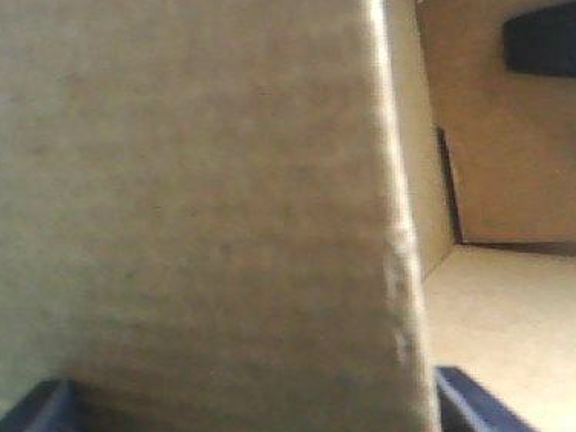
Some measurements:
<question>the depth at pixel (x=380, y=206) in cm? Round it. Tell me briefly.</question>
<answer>About 8 cm.</answer>
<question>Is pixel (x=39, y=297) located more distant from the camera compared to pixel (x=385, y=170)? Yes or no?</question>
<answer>Yes.</answer>
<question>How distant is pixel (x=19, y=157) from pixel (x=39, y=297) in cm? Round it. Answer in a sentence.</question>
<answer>My estimate is 2 cm.</answer>
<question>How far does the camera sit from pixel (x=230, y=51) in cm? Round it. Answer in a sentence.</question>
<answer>I'd estimate 8 cm.</answer>
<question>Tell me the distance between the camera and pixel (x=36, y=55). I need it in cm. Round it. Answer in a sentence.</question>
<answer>Pixel (x=36, y=55) sits about 9 cm away.</answer>
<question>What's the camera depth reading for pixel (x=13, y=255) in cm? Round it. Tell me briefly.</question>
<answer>Estimated at 11 cm.</answer>
